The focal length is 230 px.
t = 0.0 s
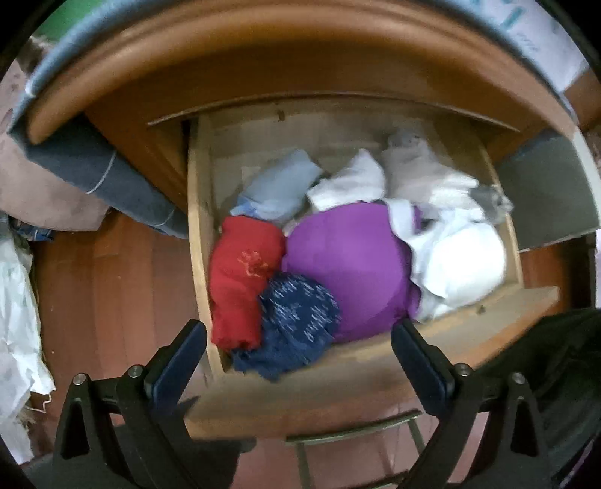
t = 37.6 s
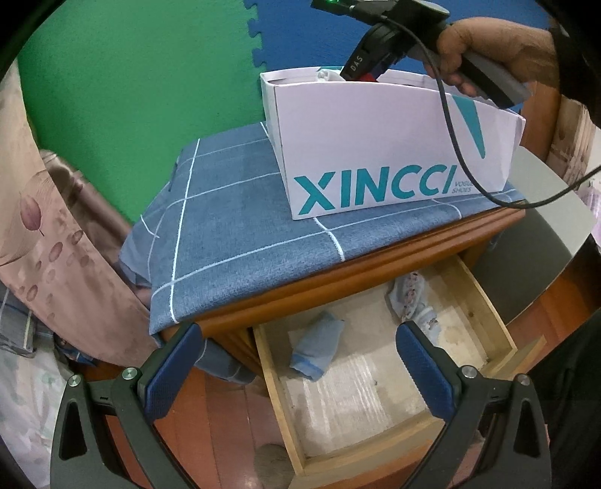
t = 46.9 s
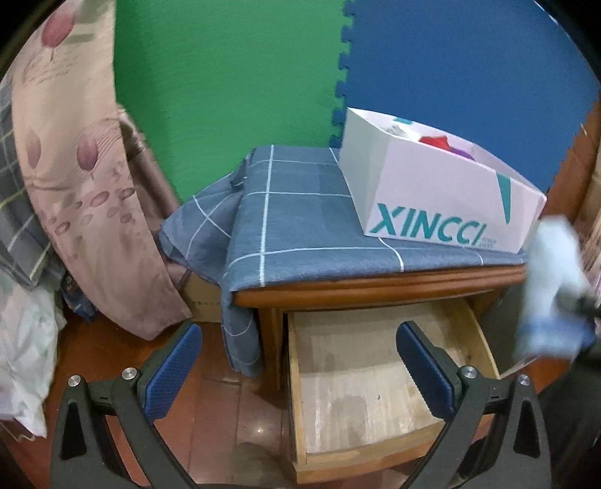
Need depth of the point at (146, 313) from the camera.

Roughly 51.5 cm.

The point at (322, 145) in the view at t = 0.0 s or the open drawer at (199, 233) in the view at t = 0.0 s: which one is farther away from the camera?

The point at (322, 145) in the view at t = 0.0 s.

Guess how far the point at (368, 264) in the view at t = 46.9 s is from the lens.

Roughly 20.0 cm.

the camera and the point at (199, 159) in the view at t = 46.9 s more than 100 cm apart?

Nope.

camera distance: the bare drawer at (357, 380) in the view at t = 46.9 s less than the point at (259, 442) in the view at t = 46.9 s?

Yep.

